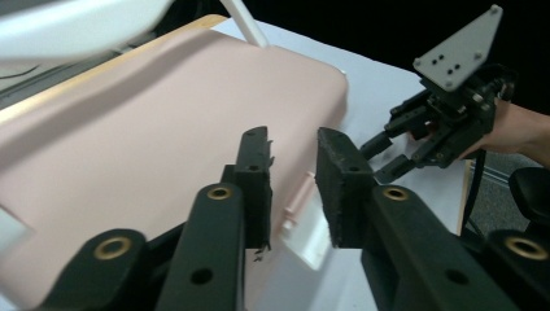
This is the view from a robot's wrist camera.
<question>is the spot at pixel 353,240 behind the spot at pixel 21,80 depth-wise</question>
<answer>No</answer>
<question>Distance, the spot at pixel 441,92 to the spot at pixel 178,73? Answer in centimetres. Digits only.</question>
<answer>24.2</answer>
<question>How far from the camera would you say the spot at pixel 435,165 is? Answer in centimetres. Digits only.</question>
<answer>29.0</answer>
<question>Report the depth value at the spot at pixel 249,90. Answer in centimetres. Digits only.</question>
<answer>18.4</answer>
<question>Distance of the spot at pixel 356,209 from the lens? Answer in centimetres. Digits only.</question>
<answer>8.2</answer>
<question>Find the distance between the spot at pixel 178,73 and the camera. Answer in centimetres. Digits only.</question>
<answer>18.8</answer>
<question>How far away does the spot at pixel 441,92 sit from the point where this was shot? Answer in centimetres. Digits only.</question>
<answer>27.2</answer>
